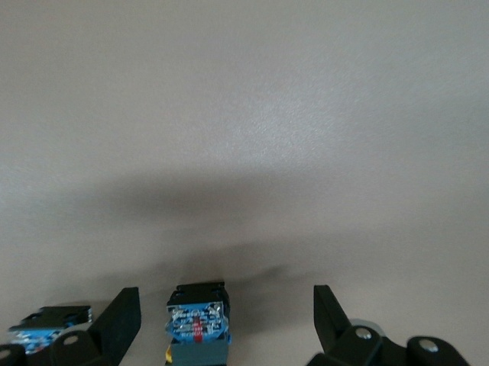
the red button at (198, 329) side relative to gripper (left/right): Left
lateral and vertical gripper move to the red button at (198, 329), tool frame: Left by 17 mm / down by 27 mm
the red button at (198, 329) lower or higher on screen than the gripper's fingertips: Lower
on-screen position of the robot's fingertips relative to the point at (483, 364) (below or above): Above
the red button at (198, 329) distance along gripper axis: 7 mm
